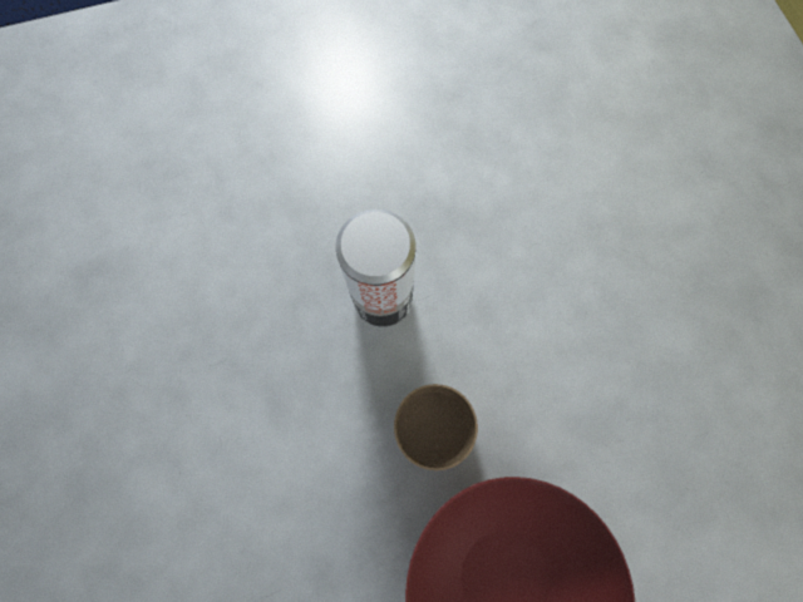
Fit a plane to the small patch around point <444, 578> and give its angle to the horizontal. 30 degrees.
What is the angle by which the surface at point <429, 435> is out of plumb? 90 degrees.
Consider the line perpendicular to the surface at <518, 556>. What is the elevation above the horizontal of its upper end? 90 degrees.
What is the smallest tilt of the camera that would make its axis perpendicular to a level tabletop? 16 degrees.
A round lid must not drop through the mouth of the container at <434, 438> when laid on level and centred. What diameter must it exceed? 61 millimetres.
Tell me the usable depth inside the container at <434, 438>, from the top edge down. 41 millimetres.
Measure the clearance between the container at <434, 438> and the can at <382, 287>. 63 millimetres.
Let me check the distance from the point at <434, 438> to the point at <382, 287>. 157 millimetres.
